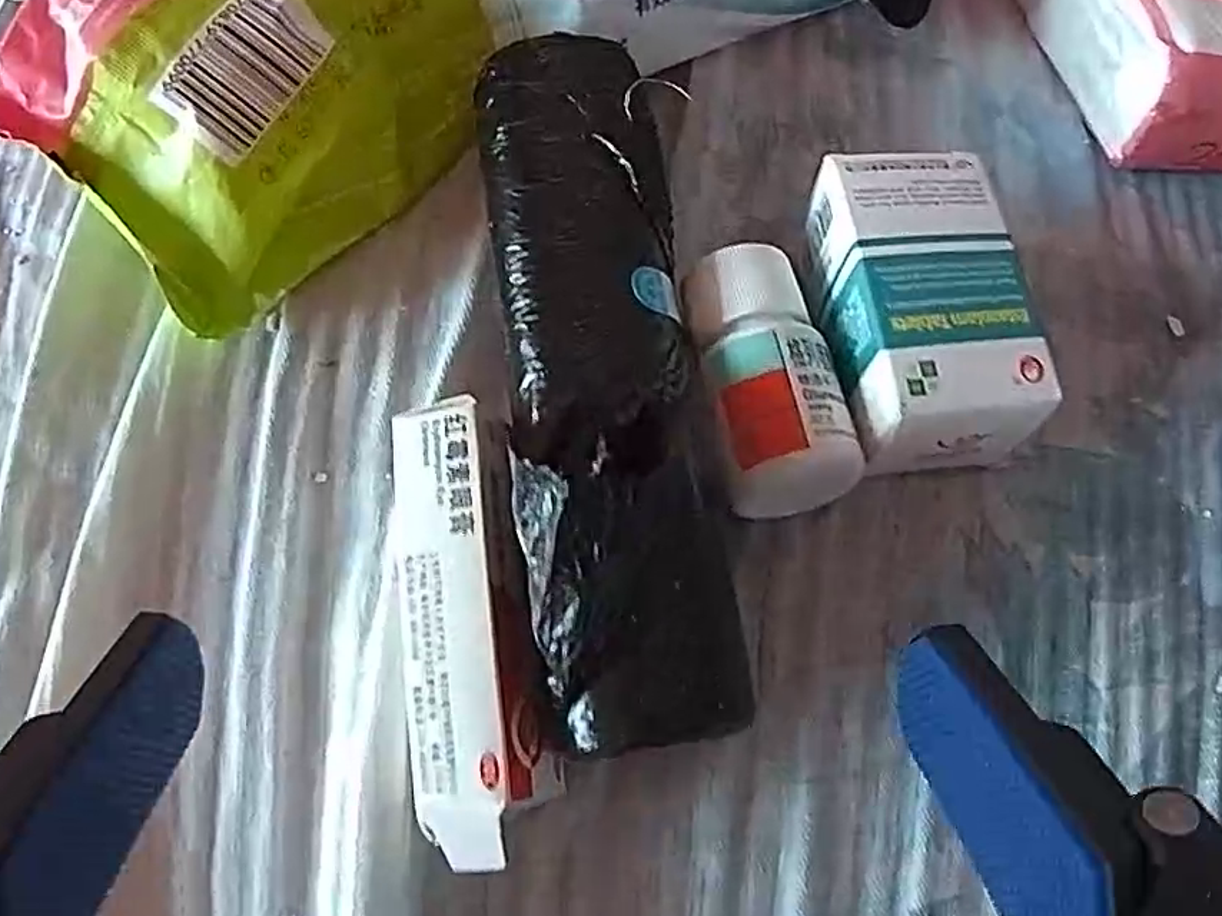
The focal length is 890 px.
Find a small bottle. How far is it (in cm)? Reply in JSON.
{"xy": [784, 420], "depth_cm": 14.1}
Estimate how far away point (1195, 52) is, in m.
0.153
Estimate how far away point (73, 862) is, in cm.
7.2
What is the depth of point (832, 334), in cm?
15.9
